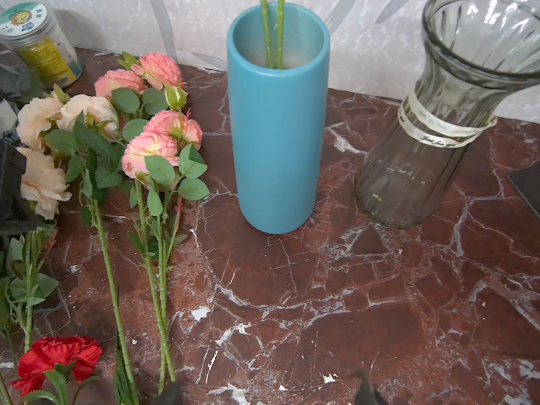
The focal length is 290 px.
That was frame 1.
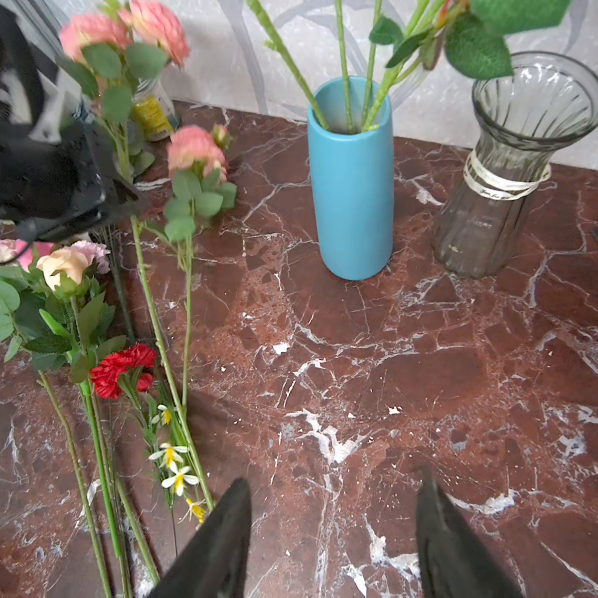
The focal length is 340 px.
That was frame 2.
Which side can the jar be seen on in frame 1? Right
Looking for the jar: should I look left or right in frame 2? Right
